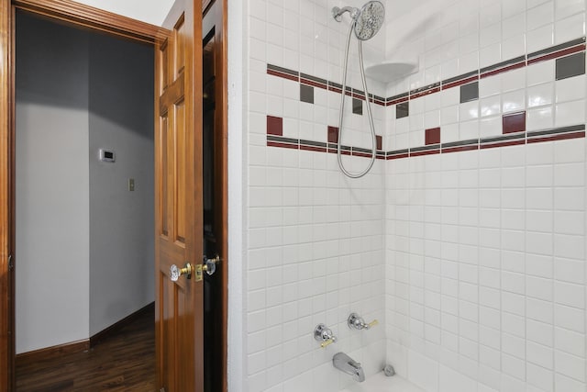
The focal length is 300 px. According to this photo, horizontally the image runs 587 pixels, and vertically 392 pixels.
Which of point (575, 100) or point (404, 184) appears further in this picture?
point (404, 184)

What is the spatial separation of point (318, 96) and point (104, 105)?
208cm

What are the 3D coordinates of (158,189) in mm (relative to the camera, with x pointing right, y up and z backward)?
(-694, 33, -1542)

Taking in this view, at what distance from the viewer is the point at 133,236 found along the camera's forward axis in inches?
113

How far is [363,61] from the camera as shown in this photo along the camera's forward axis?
4.89 feet

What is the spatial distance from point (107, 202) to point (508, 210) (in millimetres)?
2777

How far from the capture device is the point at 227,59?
1234mm

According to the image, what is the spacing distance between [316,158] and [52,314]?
232 centimetres

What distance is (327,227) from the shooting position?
4.45ft

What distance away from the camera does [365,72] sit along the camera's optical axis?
4.86 ft

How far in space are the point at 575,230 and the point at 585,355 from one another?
0.41 meters

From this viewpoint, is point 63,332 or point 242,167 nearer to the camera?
point 242,167

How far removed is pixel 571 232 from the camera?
1007mm

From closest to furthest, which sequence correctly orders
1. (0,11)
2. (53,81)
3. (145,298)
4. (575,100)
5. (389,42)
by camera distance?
(575,100) → (0,11) → (389,42) → (53,81) → (145,298)

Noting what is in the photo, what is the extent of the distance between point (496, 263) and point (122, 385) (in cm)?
222

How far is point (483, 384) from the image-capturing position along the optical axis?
1.23 metres

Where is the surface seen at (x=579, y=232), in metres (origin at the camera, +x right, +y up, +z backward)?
(0.94, -0.12, -0.99)

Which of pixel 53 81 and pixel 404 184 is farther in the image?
pixel 53 81

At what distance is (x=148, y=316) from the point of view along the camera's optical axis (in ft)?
9.68

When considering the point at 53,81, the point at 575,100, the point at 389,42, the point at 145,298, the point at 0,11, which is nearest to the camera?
the point at 575,100

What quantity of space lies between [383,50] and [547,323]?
1404 mm

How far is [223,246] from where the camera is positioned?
124 cm

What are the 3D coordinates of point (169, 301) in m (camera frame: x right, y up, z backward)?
(-0.58, -0.49, -1.41)
